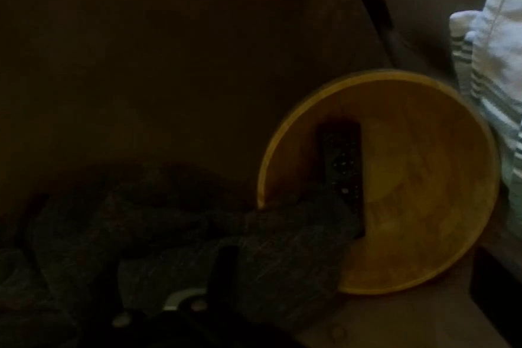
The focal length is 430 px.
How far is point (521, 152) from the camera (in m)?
0.409
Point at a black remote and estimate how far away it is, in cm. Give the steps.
Location: (339, 132)
Edges: (323, 173), (362, 171)
Span in the image = sqrt((362 - 323)^2 + (173 - 171)^2) = 39 px
True span ≈ 5.3 cm
Distance = focal length * true span / span in the image = 430 * 5.3 / 39 = 58.4 cm
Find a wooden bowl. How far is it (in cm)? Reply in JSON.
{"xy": [428, 145], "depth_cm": 57.2}
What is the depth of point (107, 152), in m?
0.555
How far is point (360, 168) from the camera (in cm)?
57.0
